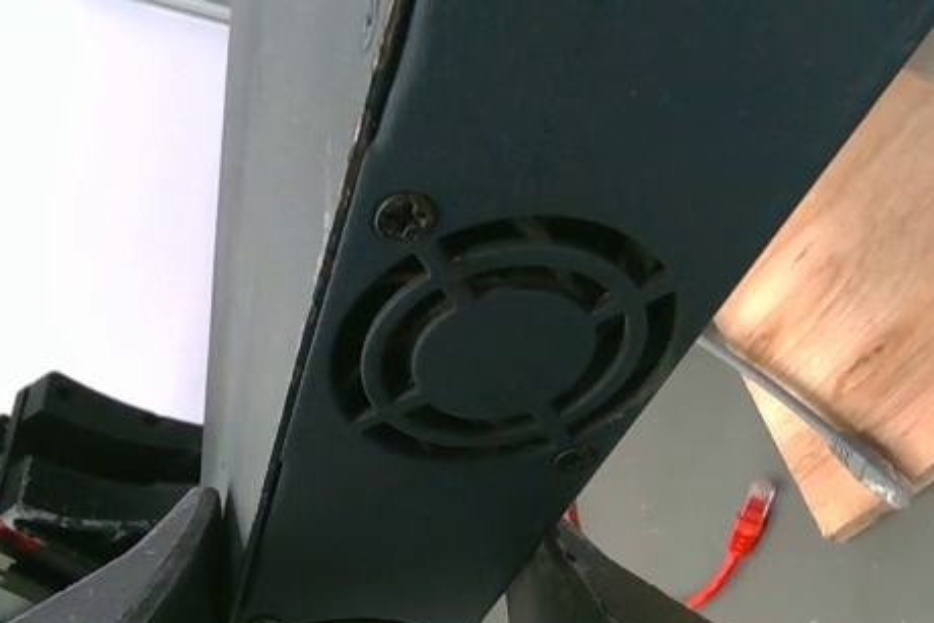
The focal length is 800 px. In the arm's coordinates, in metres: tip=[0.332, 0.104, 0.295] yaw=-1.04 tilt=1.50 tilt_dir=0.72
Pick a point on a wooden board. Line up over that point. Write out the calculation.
Wooden board: pixel (896, 299)
Where the gripper would land: (377, 504)
Error right in the picture ≈ -0.054 m (as if seen from straight overhead; perspective puts the point's pixel right of the landing spot)
Error up in the picture ≈ 0.153 m
Picture right, in the arm's axes = (cos(yaw), sin(yaw)) = (cos(-1.04), sin(-1.04)) = (0.506, -0.862)
Picture up, in the arm's axes = (-sin(yaw), cos(yaw)) = (0.862, 0.506)
Move = error right · picture right + error up · picture up = -0.054 · (0.506, -0.862) + 0.153 · (0.862, 0.506) = (0.105, 0.124) m
Target = tip + move = (0.332, 0.104) + (0.105, 0.124) = (0.437, 0.228) m
Distance to move = √(0.105² + 0.124²) = 0.162 m
Lined up to begin with (within 0.02 m)? 0.162 ≥ 0.02, so no
